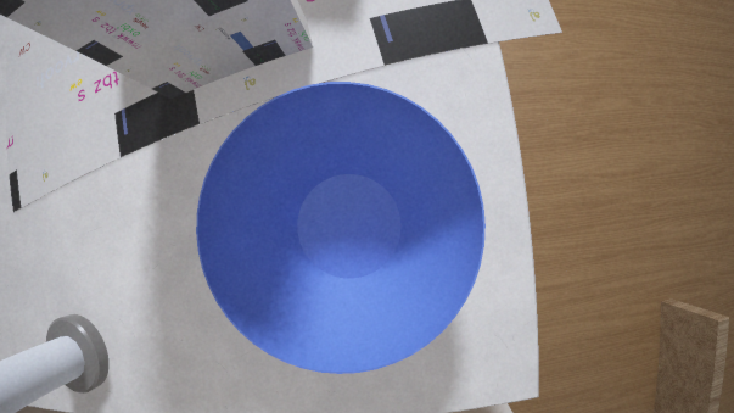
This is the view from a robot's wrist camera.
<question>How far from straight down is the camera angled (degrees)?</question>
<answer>approximately 4 degrees</answer>
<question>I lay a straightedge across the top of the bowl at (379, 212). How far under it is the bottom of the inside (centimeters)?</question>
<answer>approximately 9 centimetres</answer>
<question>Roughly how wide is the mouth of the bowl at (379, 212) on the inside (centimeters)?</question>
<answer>approximately 19 centimetres</answer>
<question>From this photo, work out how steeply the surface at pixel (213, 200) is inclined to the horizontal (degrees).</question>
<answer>approximately 71 degrees</answer>
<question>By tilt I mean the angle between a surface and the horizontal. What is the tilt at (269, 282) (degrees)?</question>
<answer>approximately 56 degrees</answer>
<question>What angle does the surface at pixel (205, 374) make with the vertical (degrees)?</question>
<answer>approximately 90 degrees</answer>
